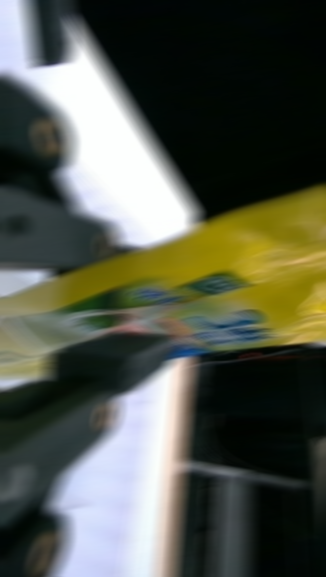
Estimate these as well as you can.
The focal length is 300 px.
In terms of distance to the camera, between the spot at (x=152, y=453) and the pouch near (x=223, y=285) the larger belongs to the spot at (x=152, y=453).
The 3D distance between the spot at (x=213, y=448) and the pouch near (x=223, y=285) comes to 1.930 m.
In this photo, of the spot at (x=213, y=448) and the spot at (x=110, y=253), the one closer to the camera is the spot at (x=110, y=253).
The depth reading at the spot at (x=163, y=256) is 0.068 m.
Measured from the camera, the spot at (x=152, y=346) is 0.088 m away.
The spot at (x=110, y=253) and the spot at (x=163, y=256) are 0.017 m apart.
